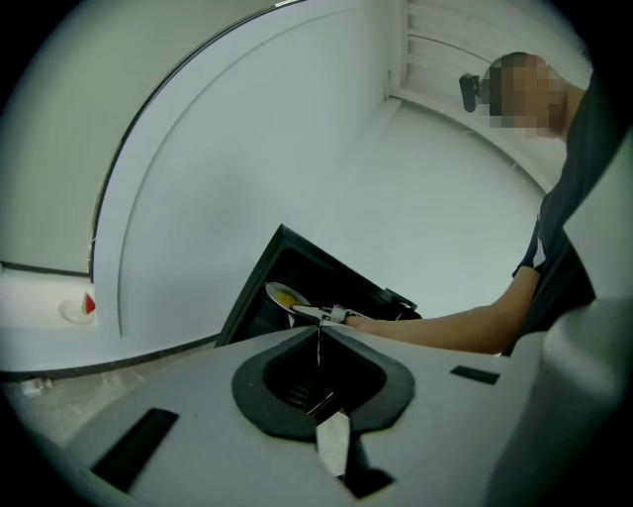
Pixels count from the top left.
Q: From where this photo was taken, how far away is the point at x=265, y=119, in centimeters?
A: around 44.9 cm
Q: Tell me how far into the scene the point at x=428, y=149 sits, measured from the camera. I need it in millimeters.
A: around 923 mm
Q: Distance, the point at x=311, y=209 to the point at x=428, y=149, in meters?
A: around 1.125 m
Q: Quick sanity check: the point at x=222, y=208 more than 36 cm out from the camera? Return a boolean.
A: true
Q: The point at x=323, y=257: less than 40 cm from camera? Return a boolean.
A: true
